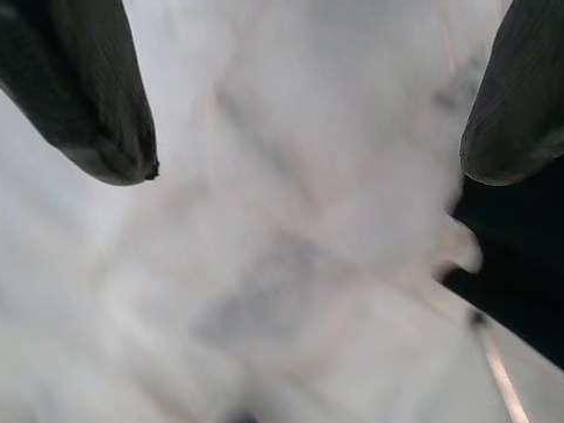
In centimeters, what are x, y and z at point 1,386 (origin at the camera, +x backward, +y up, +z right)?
(-81.4, -30.3, -48.4)

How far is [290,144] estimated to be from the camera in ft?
2.296

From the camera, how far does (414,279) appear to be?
813mm

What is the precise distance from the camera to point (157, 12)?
0.616 meters

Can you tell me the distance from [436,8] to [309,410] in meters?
0.711

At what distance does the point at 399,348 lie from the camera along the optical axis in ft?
2.757

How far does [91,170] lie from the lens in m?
0.089

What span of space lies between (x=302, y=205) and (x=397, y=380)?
0.394m

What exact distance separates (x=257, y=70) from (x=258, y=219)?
0.732ft

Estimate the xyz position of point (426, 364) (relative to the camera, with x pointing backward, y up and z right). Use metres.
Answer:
(-0.856, -0.286, 0.271)

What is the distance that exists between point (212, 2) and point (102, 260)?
41.0 cm

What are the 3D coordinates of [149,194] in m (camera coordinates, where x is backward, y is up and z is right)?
(-0.697, 0.025, -0.196)

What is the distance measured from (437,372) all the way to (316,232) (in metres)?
0.376

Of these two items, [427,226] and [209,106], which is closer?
[209,106]

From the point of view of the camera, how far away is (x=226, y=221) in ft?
2.368

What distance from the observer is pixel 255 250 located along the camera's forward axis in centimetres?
74.5

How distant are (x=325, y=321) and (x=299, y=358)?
0.083 meters

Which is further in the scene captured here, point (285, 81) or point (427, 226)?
point (427, 226)

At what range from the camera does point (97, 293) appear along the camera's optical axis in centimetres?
74.4

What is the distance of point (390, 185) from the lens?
2.490ft

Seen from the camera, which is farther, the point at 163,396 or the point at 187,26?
the point at 163,396
